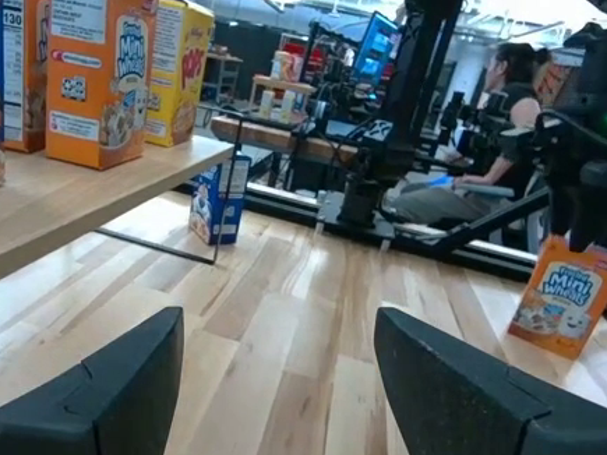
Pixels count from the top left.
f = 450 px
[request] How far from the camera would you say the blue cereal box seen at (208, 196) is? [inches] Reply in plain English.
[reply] The blue cereal box seen at (208, 196) appears at a camera distance of 23.4 inches.
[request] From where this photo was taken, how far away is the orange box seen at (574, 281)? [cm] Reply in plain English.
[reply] From the lens, the orange box seen at (574, 281) is about 48.2 centimetres away.
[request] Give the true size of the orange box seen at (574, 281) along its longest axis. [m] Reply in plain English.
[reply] The physical length of the orange box seen at (574, 281) comes to roughly 0.123 metres.
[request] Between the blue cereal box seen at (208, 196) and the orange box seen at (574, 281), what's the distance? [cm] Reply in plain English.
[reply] Going straight from the blue cereal box seen at (208, 196) to the orange box seen at (574, 281) covers 43.0 centimetres.
